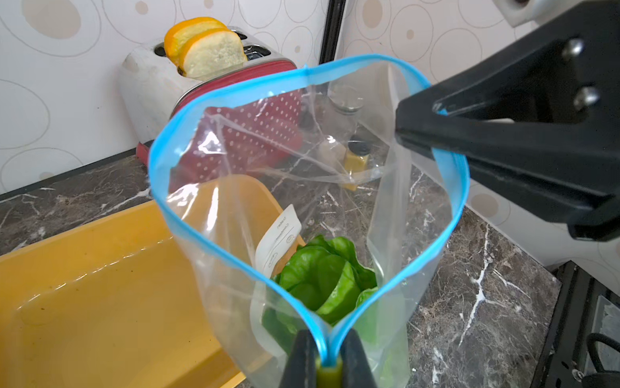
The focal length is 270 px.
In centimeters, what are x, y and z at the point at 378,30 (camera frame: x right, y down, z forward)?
(16.7, -36.6, 62.6)

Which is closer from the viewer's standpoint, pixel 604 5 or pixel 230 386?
pixel 604 5

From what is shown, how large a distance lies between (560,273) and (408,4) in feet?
1.998

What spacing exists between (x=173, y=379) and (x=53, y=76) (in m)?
0.444

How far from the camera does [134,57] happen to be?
0.390 m

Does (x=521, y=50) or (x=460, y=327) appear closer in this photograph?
(x=521, y=50)

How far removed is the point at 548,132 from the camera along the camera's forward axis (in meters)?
0.086

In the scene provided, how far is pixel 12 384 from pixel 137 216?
195 millimetres

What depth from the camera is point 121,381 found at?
0.319m

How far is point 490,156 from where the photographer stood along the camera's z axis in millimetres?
99

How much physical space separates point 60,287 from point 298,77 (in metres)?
0.412

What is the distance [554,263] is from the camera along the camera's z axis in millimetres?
542

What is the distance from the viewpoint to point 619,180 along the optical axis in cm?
7.7

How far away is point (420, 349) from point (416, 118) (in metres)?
0.378

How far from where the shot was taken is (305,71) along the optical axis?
7.07 inches

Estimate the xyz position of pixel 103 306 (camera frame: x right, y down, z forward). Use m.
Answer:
(-0.264, 0.135, 0.362)

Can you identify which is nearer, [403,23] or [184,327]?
[184,327]

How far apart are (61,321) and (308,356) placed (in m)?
0.415

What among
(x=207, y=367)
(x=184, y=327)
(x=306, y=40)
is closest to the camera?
(x=207, y=367)

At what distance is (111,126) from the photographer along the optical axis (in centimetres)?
51.8

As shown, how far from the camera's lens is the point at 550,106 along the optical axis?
105 mm

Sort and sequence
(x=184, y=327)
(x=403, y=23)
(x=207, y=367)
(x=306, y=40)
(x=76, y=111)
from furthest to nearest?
(x=306, y=40), (x=403, y=23), (x=76, y=111), (x=184, y=327), (x=207, y=367)

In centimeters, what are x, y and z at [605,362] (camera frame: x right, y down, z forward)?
(47.1, 25.1, 39.7)
